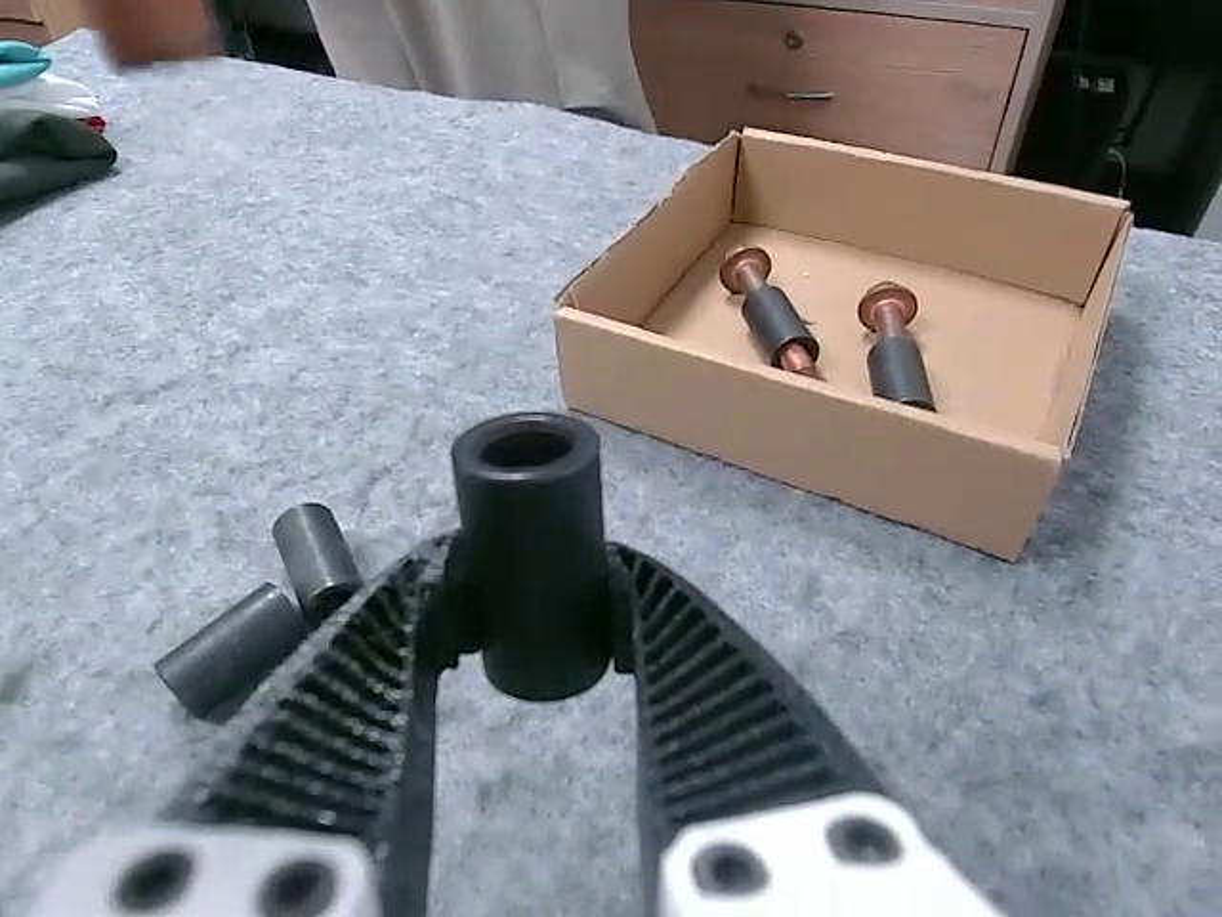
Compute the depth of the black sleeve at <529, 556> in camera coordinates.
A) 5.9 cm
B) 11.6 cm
B
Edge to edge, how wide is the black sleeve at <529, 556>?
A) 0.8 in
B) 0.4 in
A
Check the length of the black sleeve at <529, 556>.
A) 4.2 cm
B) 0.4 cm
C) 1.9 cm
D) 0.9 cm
A
